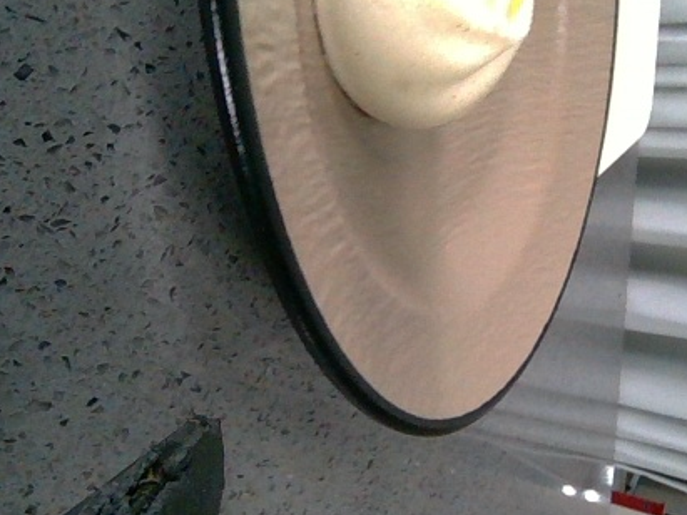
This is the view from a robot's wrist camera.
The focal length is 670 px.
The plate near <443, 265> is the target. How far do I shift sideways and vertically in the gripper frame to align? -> Shift 0.1in to the left and 1.0in down.
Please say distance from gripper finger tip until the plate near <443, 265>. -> I'd put it at 4.3in.
